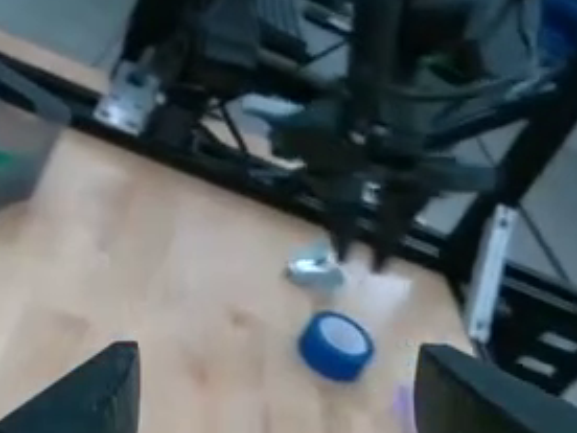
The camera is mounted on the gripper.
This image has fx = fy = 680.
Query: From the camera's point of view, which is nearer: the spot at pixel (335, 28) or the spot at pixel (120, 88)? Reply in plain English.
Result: The spot at pixel (120, 88) sits closer.
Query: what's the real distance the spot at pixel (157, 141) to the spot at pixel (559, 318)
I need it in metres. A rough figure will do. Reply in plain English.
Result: I get 0.52 metres.
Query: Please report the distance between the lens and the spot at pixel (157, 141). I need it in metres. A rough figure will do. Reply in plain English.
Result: About 0.73 metres from the camera.
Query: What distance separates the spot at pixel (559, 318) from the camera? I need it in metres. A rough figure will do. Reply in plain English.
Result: Maybe 0.85 metres.
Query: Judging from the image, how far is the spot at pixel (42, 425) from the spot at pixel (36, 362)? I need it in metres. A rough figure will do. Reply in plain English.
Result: Straight line: 0.39 metres.
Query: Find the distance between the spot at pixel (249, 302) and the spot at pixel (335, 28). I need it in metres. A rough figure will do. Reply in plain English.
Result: It's about 0.76 metres.
